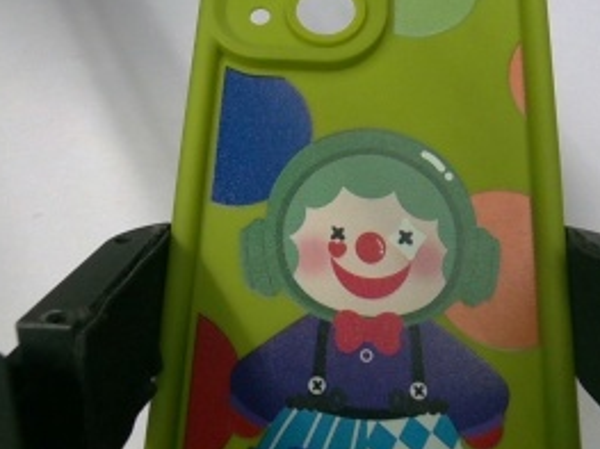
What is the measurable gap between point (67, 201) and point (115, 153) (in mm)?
27

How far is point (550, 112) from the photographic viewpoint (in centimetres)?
8.6

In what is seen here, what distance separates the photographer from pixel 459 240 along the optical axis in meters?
0.082

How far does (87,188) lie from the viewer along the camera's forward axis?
0.201 m

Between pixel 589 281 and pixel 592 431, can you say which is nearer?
pixel 589 281

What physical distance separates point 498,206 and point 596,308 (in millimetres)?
22

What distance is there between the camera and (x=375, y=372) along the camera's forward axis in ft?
0.255

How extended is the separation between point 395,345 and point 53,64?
210 millimetres

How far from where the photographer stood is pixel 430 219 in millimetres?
83

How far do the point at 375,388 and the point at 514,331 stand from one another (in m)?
0.024

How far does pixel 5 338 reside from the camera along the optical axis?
0.603 feet

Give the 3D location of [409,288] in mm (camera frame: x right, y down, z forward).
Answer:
(18, 10, 80)

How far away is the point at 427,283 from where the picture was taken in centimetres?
8.0

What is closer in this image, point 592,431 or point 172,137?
point 592,431

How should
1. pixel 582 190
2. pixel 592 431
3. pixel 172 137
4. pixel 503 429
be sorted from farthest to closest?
pixel 172 137
pixel 582 190
pixel 592 431
pixel 503 429

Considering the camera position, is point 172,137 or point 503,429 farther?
point 172,137

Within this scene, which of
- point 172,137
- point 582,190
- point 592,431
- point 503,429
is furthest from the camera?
point 172,137

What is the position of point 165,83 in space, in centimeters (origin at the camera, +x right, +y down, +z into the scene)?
(-5.8, -6.1, 21.3)

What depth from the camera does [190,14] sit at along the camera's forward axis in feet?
0.737

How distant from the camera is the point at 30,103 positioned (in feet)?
0.709

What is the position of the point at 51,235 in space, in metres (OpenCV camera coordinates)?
(-0.097, 0.004, 0.195)
